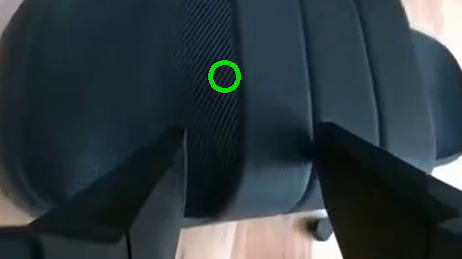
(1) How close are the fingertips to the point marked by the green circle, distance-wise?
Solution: 0.8 inches
